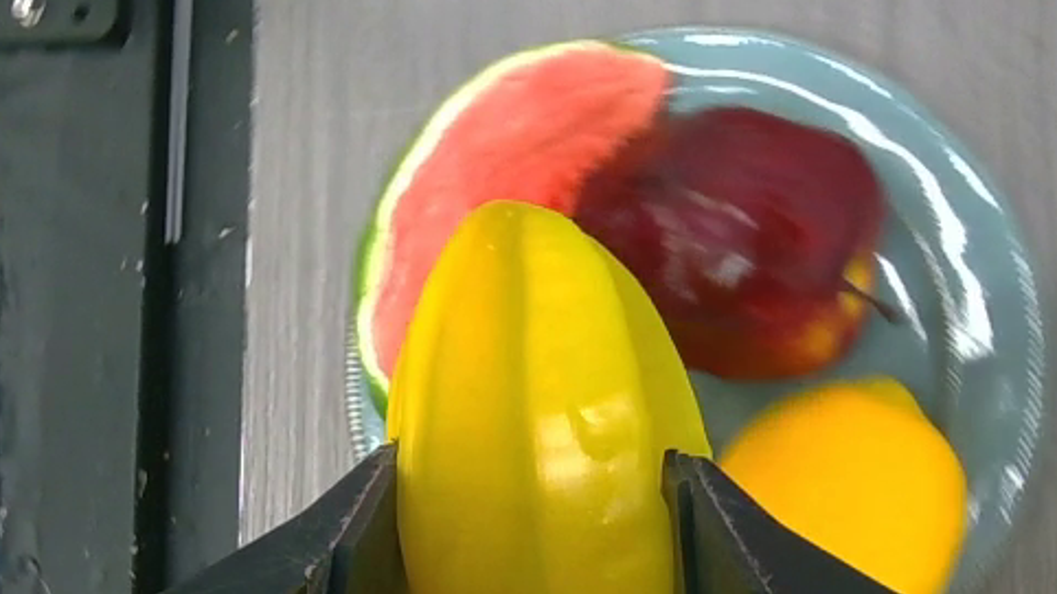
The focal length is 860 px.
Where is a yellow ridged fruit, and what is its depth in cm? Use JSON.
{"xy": [529, 573], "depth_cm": 12.5}
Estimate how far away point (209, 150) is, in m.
0.331
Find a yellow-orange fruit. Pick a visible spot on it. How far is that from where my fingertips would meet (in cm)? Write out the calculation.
Where the fingertips would meet: at (550, 477), depth ≈ 14.9 cm
Yellow-orange fruit: at (849, 485), depth ≈ 21.8 cm
Ahead = object depth - fingertip depth = 21.8 - 14.9 = 6.9 cm
Right of the fingertips ≈ 7.5 cm
Down from the fingertips ≈ 1.0 cm
Total distance = √(ahead² + right² + down²) = √(6.9² + 7.5² + 1.0²) = 10.2 cm
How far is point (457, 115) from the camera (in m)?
0.239
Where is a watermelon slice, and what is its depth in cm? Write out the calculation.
Position in the image: (501, 145)
Edges: (358, 299), (623, 50)
Size in pixels = √((623 - 358)² + (299 - 50)²) = 364 px
True size ≈ 10.7 cm
Depth = focal length · true size / size in pixels = 860 · 10.7 / 364 = 25.3 cm
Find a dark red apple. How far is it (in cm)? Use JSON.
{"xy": [751, 244], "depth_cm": 21.6}
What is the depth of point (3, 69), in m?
0.334
